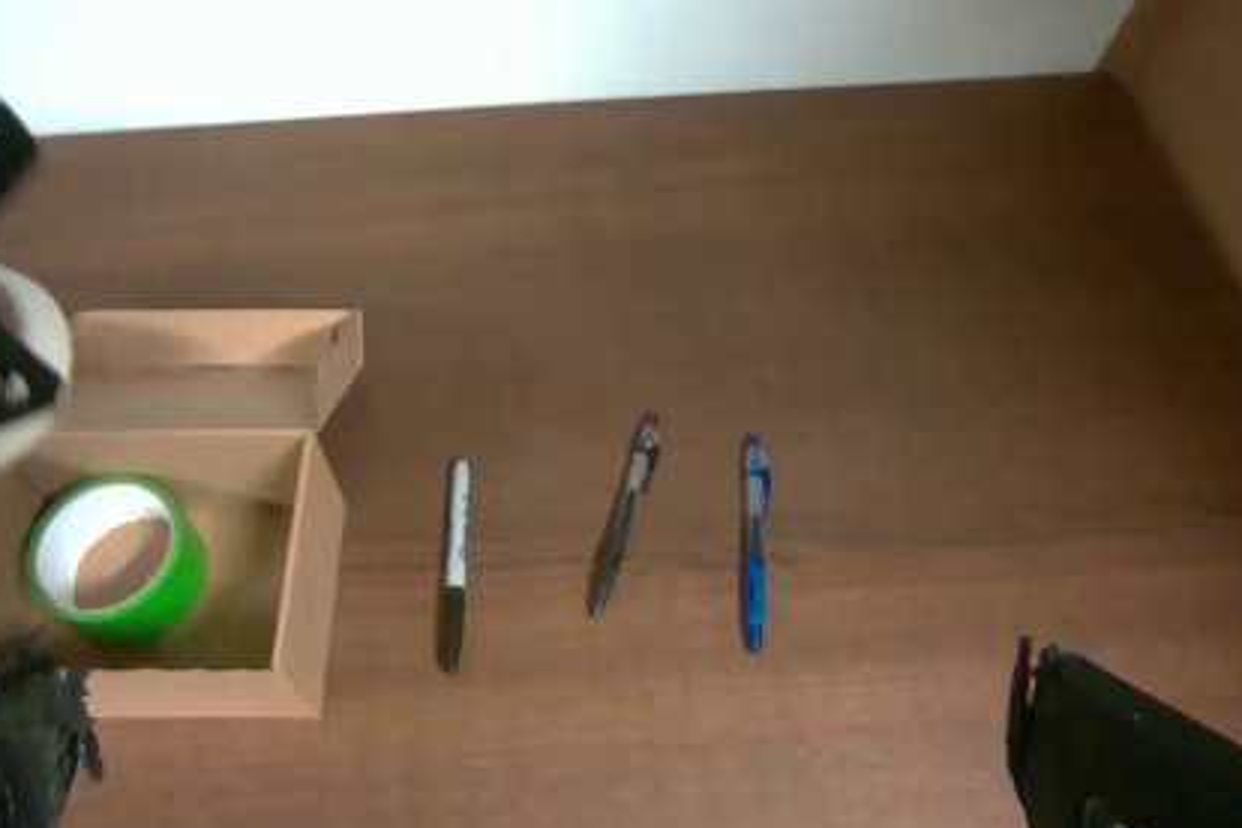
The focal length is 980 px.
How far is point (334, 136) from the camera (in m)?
0.813
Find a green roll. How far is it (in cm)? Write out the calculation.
Pixel: (109, 502)
Edge pixels: (70, 493), (165, 635)
Apparent span = √((165 - 70)² + (635 - 493)²) = 171 px
True span ≈ 10.2 cm
Depth = focal length × true span / apparent span = 980 × 10.2 / 171 = 58.5 cm
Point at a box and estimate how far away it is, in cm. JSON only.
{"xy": [208, 388], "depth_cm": 65.4}
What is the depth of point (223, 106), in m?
0.809
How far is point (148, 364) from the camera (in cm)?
67.5
